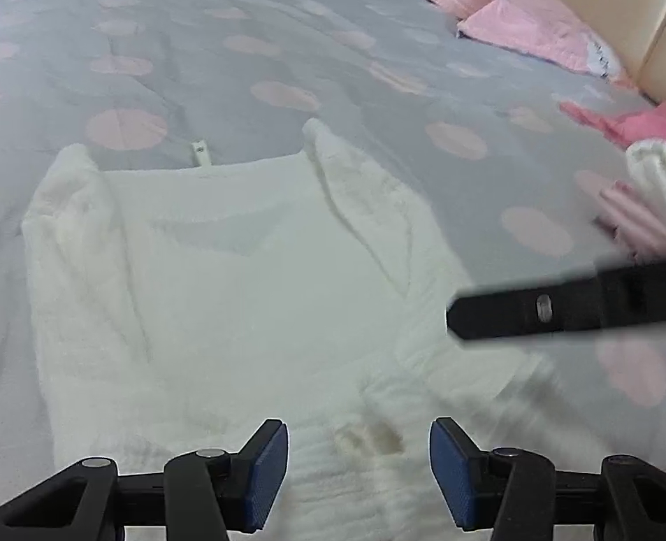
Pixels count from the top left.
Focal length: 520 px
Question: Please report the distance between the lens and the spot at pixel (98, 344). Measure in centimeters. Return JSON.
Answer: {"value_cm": 22.5}

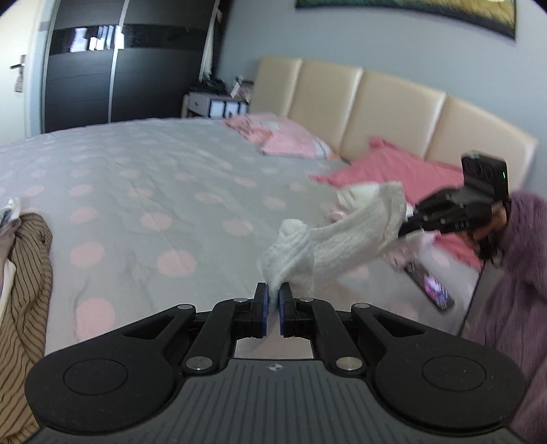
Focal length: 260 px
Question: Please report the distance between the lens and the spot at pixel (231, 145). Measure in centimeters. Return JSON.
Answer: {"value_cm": 115.4}

